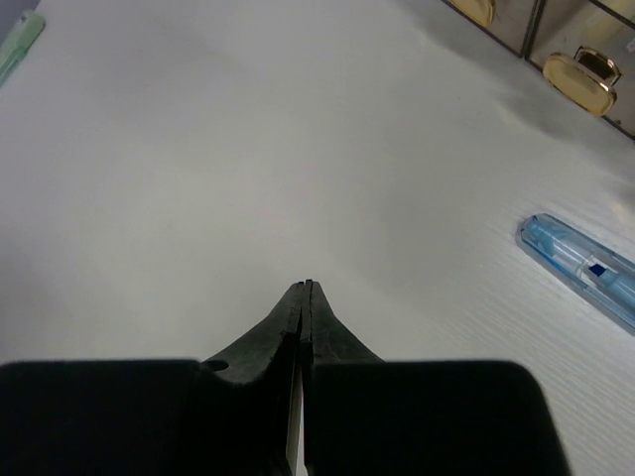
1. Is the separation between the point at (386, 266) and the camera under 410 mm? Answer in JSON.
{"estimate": true}
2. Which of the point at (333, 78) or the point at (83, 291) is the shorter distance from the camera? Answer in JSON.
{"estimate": "point at (333, 78)"}
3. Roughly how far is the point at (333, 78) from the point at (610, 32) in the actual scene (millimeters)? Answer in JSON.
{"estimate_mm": 158}
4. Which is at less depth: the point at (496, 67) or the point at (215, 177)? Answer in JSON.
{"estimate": "point at (496, 67)"}
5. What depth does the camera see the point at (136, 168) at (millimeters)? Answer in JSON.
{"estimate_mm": 316}
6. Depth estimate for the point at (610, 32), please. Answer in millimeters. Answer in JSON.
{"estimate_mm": 170}
